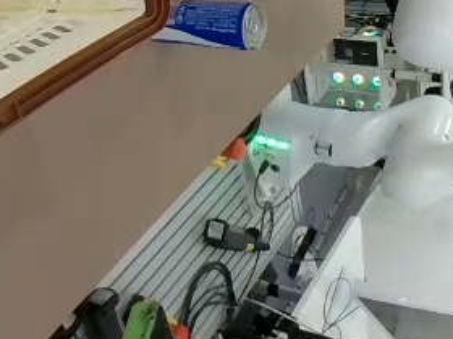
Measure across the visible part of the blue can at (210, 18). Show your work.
Real span ≈ 4.8 cm
Endpoints: (209, 46), (212, 3)
Span in the image = √((212 - 209)² + (46 - 3)²) = 43 px
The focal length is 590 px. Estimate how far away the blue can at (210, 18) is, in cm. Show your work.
Depth = focal length · real span / span in the image = 590 · 4.8 / 43 = 65.9 cm
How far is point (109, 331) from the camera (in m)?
0.812
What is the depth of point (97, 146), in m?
0.612
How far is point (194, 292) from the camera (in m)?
1.097
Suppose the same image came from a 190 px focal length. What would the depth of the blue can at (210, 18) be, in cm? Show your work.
Depth = focal length · real span / span in the image = 190 · 4.8 / 43 = 21.2 cm
